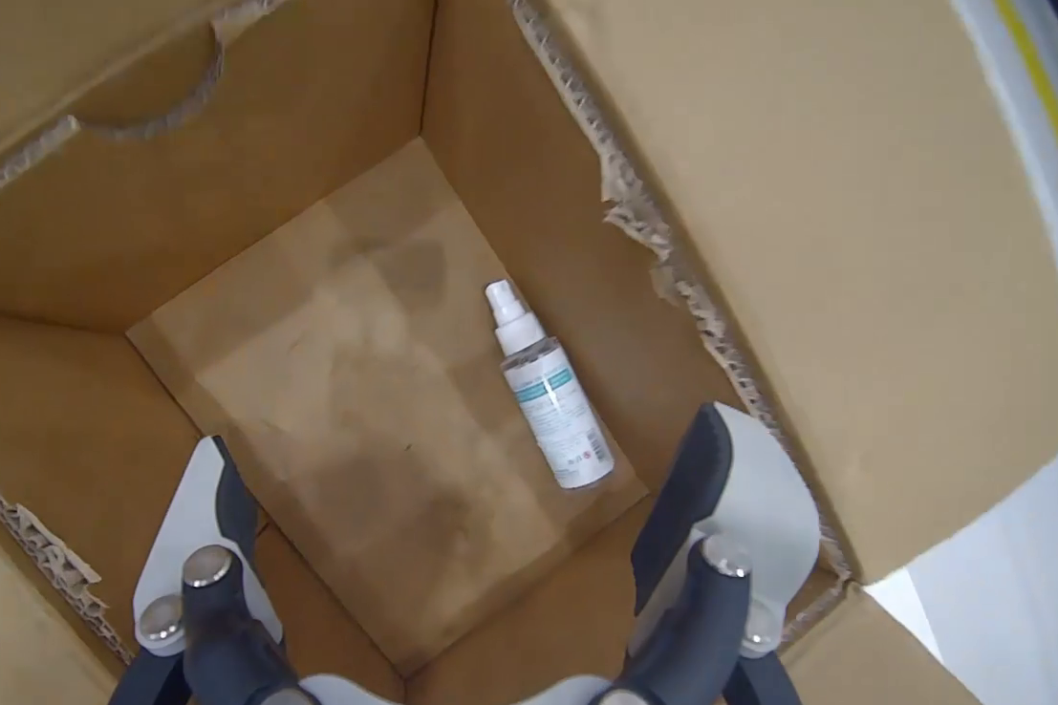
I'm about to grab the white dropper bottle. How wide is it?
A: 37 mm B: 74 mm

A

Give the depth of the white dropper bottle relative to the camera.
A: 272 mm B: 159 mm

A

Roughly how long would you say the white dropper bottle is?
A: 330 mm B: 135 mm C: 211 mm D: 516 mm

B

